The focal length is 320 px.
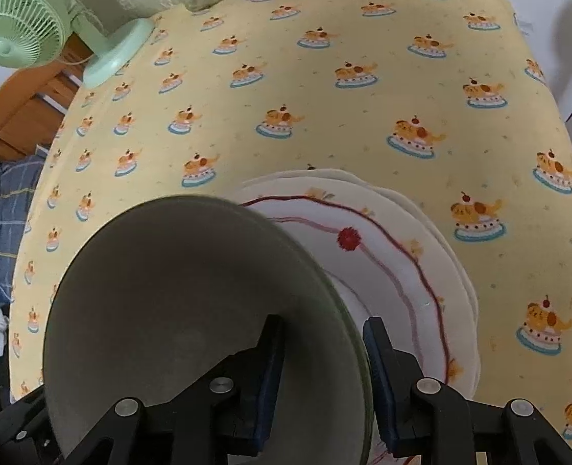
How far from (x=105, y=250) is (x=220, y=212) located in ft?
0.182

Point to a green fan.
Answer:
(18, 24)

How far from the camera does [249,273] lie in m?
0.116

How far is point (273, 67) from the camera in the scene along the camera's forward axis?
292 mm

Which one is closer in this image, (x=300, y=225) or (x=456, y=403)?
(x=456, y=403)

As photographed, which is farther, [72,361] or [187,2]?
[187,2]

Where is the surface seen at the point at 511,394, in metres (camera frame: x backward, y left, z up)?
(-0.139, -0.139, -0.101)

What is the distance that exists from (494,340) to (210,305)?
6.56 inches

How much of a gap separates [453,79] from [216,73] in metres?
0.248

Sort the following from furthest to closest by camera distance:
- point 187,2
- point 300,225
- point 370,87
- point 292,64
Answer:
1. point 187,2
2. point 292,64
3. point 370,87
4. point 300,225

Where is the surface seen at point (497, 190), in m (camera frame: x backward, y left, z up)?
(-0.183, -0.146, 0.031)

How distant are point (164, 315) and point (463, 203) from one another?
194mm

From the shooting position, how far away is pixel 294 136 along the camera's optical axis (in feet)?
0.830

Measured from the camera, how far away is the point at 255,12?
348 millimetres

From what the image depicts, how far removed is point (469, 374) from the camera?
124 millimetres

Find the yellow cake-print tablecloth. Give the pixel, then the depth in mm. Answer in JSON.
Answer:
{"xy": [324, 100], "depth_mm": 255}

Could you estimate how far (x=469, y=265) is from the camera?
17.6 cm

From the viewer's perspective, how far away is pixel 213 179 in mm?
267

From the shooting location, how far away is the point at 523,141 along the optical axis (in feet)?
0.607
